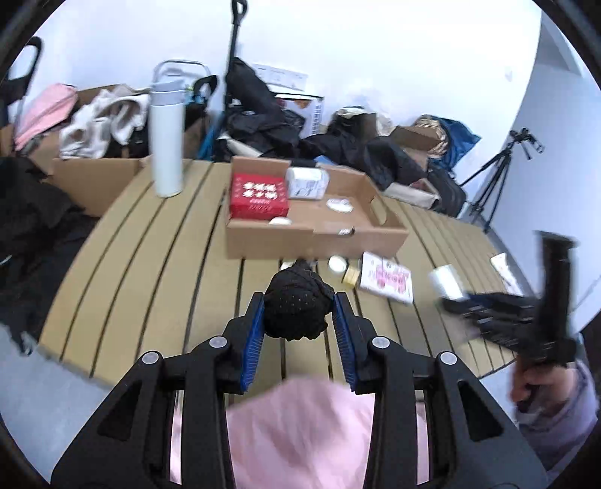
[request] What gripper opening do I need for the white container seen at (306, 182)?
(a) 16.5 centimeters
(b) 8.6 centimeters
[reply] b
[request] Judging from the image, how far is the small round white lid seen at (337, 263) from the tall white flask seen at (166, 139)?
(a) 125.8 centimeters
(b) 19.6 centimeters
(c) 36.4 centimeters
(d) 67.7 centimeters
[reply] c
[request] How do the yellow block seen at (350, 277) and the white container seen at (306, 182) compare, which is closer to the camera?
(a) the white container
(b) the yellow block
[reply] b
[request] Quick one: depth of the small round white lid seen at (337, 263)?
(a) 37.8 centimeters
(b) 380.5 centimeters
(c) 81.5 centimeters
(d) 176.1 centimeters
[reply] a
